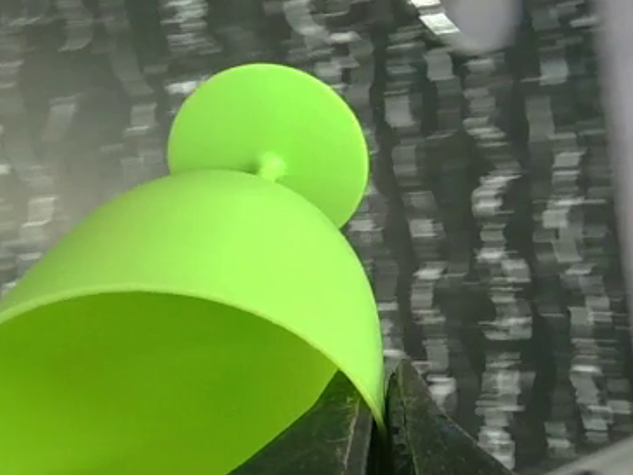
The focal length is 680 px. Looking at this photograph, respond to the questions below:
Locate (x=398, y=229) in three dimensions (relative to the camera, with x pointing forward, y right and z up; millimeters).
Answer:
(547, 66, 6)

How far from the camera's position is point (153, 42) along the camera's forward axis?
0.456 m

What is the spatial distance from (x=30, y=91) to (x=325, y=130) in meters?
0.242

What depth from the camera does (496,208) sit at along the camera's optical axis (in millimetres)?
611

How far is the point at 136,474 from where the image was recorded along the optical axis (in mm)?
153

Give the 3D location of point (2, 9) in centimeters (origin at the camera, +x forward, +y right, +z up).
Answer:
(41.1, -17.6, 12.8)

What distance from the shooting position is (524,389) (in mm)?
605

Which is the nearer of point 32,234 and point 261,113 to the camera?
point 261,113

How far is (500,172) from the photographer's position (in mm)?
618

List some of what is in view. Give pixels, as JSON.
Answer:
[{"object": "green wine glass", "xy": [196, 311]}]

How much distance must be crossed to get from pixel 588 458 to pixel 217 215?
0.636 m

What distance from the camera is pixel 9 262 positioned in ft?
1.300

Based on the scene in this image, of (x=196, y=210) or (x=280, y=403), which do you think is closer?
(x=196, y=210)

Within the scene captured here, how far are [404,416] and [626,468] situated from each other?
0.690 m

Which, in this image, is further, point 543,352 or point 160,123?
point 543,352

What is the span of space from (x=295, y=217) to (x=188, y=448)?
0.063 m

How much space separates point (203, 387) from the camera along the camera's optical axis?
16.9 centimetres

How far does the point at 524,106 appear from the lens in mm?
646
